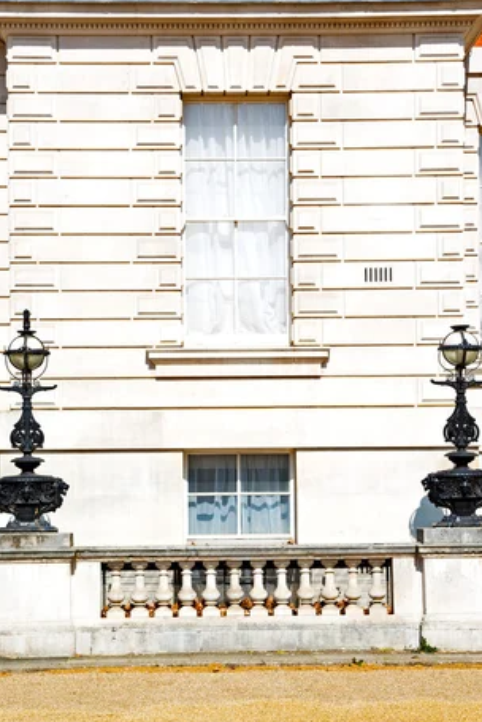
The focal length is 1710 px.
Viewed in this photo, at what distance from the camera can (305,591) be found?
16.6 m

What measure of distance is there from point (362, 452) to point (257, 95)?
15.6 ft

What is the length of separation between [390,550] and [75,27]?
8577 mm

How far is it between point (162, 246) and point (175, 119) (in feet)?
5.33

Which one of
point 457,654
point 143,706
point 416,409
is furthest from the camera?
point 416,409

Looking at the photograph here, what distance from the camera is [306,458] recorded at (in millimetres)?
21464

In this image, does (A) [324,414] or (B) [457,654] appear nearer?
(B) [457,654]

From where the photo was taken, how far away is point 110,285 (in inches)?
851

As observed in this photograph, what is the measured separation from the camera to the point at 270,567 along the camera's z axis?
55.1 ft

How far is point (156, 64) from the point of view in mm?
21747

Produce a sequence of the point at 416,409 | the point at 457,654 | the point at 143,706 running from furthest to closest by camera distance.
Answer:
the point at 416,409, the point at 457,654, the point at 143,706

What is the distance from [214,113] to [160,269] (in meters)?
2.20

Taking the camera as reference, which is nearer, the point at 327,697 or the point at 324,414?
the point at 327,697

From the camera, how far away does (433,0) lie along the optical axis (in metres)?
21.5

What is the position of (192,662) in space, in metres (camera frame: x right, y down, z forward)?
(-0.45, 2.79, 15.72)

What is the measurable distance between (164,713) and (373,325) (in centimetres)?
949

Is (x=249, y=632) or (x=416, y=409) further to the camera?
(x=416, y=409)

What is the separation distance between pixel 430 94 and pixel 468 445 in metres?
4.92

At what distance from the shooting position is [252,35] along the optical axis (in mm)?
21782

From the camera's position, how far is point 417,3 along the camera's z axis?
21.6 metres

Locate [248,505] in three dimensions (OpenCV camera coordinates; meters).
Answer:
(0.09, 1.86, 21.90)

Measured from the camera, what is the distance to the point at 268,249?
22.2 m

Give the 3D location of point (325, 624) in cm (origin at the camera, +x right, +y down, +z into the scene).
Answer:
(82, 255, 1643)
